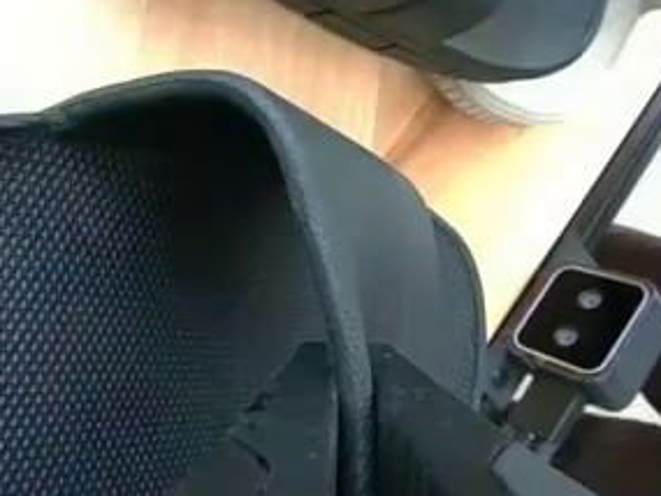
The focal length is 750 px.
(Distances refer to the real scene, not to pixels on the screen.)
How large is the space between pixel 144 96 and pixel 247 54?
0.228ft

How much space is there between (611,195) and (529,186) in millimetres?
54

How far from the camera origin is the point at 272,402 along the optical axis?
0.272 ft

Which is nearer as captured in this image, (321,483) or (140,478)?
(321,483)

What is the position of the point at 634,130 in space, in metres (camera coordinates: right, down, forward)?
(0.139, -0.054, 0.352)

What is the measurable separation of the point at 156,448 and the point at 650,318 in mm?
209

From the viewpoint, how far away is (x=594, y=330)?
0.956 ft

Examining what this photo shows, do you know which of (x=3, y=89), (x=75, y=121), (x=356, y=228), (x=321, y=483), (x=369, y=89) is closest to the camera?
(x=321, y=483)

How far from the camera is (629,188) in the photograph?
35.5cm

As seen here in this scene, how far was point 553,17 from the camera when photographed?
0.711 feet

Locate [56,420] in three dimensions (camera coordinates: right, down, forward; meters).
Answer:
(-0.052, 0.032, 0.138)

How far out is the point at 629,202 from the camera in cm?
35.9

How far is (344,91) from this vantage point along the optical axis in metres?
0.21

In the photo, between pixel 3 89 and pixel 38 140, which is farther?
pixel 3 89

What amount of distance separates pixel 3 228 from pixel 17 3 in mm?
60

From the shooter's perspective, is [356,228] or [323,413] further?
[356,228]

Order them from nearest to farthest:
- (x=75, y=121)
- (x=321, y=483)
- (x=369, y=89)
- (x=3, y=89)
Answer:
(x=321, y=483) < (x=75, y=121) < (x=3, y=89) < (x=369, y=89)

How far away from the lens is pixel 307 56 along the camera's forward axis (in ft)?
0.68

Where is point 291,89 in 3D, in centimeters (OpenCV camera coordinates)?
(-1.1, -4.3, 20.6)

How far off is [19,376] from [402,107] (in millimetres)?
177

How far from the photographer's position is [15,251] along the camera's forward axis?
13.8 cm

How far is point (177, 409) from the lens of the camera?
14.7 centimetres

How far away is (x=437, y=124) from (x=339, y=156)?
0.18 m
